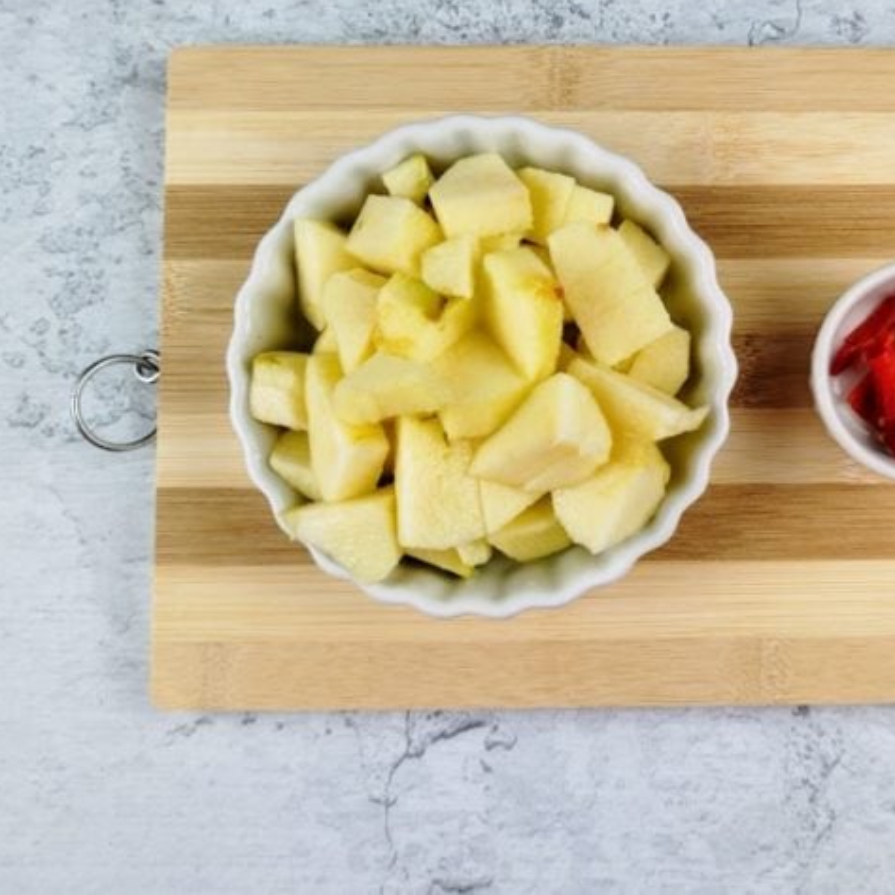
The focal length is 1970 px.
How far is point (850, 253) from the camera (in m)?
0.600
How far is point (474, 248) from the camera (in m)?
0.522
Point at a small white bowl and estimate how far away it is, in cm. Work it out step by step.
Position in the image: (680, 297)
Opposite edges: (314, 180), (676, 520)
Size in the image = √((676 − 314)² + (520 − 180)²) = 497 px
Real size ≈ 13.8 cm
Depth = focal length × real size ÷ size in the image = 1970 × 13.8 ÷ 497 = 54.7 cm
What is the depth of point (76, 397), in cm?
61.2
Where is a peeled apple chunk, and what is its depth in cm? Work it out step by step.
Position in the image: (546, 439)
Opposite edges: (478, 476), (599, 410)
Size in the image = √((599 − 478)² + (476 − 410)²) = 138 px
Real size ≈ 3.5 cm
Depth = focal length × real size ÷ size in the image = 1970 × 3.5 ÷ 138 = 50.0 cm
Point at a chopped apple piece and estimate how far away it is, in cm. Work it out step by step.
Position in the image: (607, 291)
Opposite edges: (569, 225), (641, 348)
Size in the image = √((641 − 569)² + (348 − 225)²) = 143 px
Real size ≈ 3.8 cm
Depth = focal length × real size ÷ size in the image = 1970 × 3.8 ÷ 143 = 52.3 cm
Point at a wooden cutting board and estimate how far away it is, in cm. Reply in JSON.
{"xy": [778, 478], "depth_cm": 59.6}
